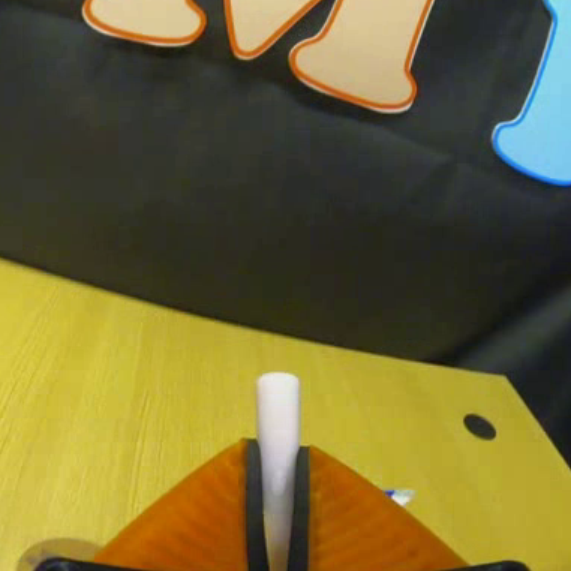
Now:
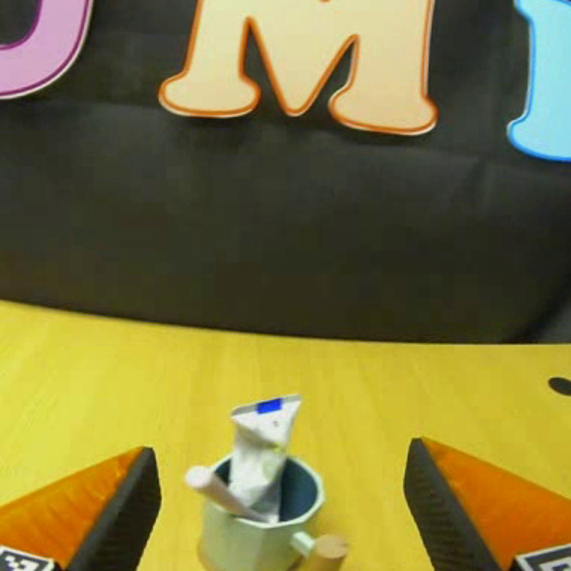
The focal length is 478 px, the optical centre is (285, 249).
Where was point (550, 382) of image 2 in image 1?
[465, 419]
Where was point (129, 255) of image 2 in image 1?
[18, 192]
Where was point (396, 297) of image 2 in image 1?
[313, 292]
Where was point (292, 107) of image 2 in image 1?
[243, 48]
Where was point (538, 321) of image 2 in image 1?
[466, 345]
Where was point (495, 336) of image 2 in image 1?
[416, 353]
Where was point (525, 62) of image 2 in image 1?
[535, 61]
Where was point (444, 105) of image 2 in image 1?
[427, 86]
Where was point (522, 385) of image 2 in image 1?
[433, 415]
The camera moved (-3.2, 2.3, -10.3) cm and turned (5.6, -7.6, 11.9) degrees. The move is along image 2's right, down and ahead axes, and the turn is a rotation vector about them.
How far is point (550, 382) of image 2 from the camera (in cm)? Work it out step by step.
Same point in image 1: (465, 419)
Lens distortion: too large to triangulate
Depth ≈ 64.0 cm
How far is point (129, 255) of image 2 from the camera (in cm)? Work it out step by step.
Same point in image 1: (18, 192)
Lens distortion: too large to triangulate
Depth ≈ 62.8 cm
